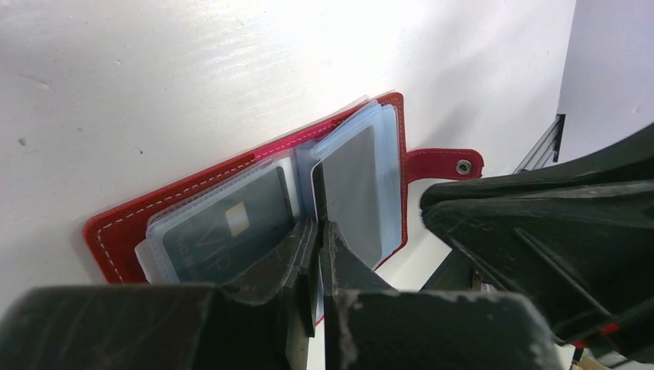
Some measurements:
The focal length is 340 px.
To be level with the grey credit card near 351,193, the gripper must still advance 0.9 in.
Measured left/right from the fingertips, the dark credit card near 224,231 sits 1.3 in left.
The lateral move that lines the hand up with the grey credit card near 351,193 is 0.6 in right.
